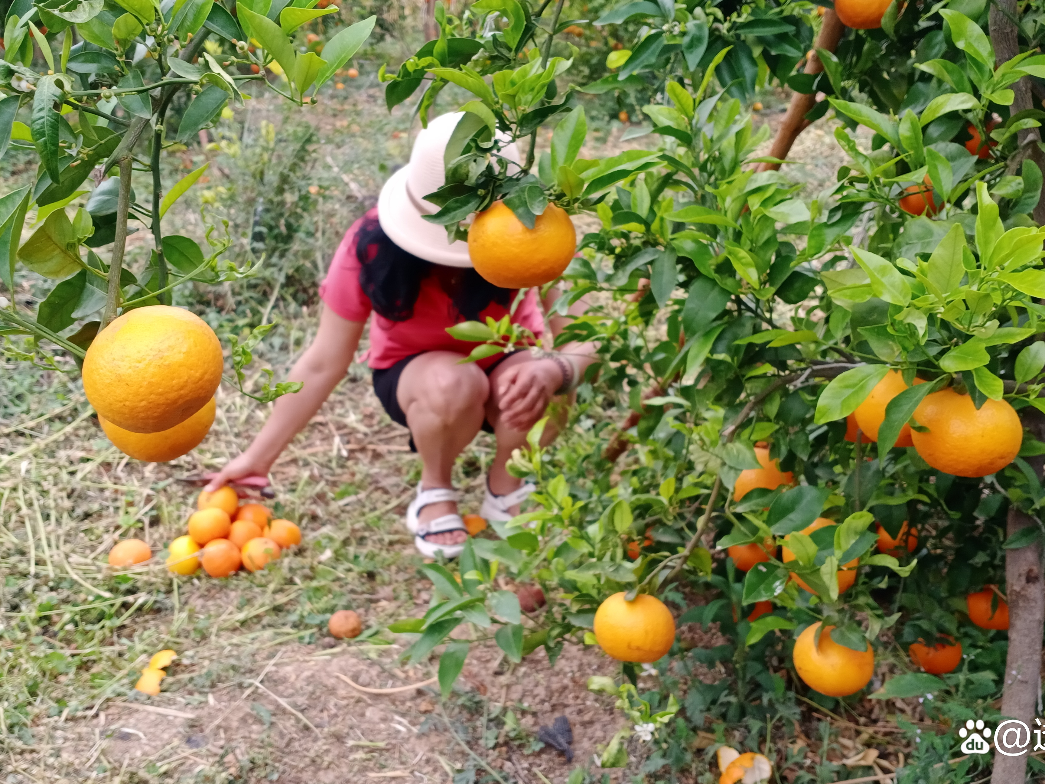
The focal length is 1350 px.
Question: What is the true 3D distance from the white sun hat at pixel (415, 190) to the pink t-shirt at pixel (420, 318)? (Unit: m) Roughly is fine. Number only.
Answer: 0.3

Question: Quick check: how far is the surface at (534, 384) from the surface at (274, 581)? (Unit: m) Roughly is fine. Number only.
Answer: 0.6

Question: How far is the white sun hat from where the picture was taken? (Unit: m) Roughly is fine. Number only.
Answer: 2.3

Question: Next: the surface at (495, 224) or the pink t-shirt, which is closer to the camera?
Answer: surface at (495, 224)

Question: How far does the camera sit from the surface at (397, 526)? (Unit: m) Roughly is fine. Number only.
Answer: 2.6

Question: Does the surface at (274, 581) fall at a range of less than 5 metres from the camera? (Y/N)
Answer: Y

Question: Measure the surface at (397, 526) to the surface at (495, 224), straight line. (Unit: m) Roughly is fine. Number only.
Answer: 1.3

